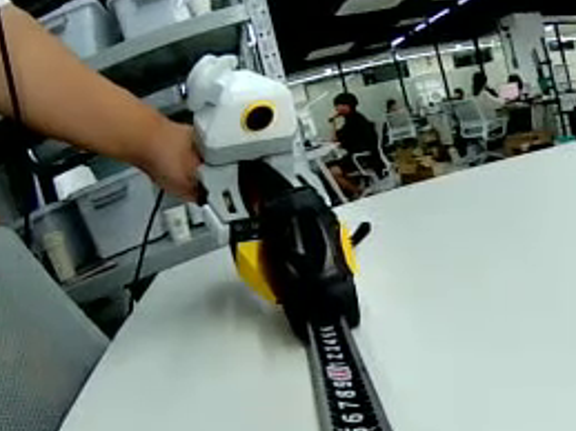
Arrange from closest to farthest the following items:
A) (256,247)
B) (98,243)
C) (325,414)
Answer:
(325,414) → (256,247) → (98,243)

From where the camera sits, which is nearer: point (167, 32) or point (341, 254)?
point (341, 254)

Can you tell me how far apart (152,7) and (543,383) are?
56.33 inches

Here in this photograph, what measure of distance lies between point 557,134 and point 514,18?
5.898 feet

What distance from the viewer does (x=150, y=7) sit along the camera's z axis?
1287mm

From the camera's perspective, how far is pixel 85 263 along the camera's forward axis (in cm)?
143.9

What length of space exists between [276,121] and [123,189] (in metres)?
1.154

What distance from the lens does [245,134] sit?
35.0 centimetres

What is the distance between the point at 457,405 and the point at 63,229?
1453 millimetres

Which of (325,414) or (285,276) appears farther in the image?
(285,276)

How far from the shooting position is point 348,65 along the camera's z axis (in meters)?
5.927

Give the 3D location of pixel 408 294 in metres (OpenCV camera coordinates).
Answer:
(0.078, 0.051, 0.296)

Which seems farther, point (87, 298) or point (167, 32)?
point (87, 298)

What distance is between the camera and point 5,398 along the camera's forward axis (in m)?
0.273

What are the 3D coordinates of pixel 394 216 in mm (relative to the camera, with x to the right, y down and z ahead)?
(123, 0, 537)

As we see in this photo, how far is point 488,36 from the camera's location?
18.000 feet

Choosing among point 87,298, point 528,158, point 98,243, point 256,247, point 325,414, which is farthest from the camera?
point 98,243

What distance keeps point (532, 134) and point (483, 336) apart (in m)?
5.075

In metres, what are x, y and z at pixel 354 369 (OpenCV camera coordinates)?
(0.028, 0.068, 0.197)

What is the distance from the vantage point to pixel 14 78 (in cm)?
36.8

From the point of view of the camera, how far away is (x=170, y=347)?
34.9 cm

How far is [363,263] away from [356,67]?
5.916 meters

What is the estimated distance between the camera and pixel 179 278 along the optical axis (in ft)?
1.961
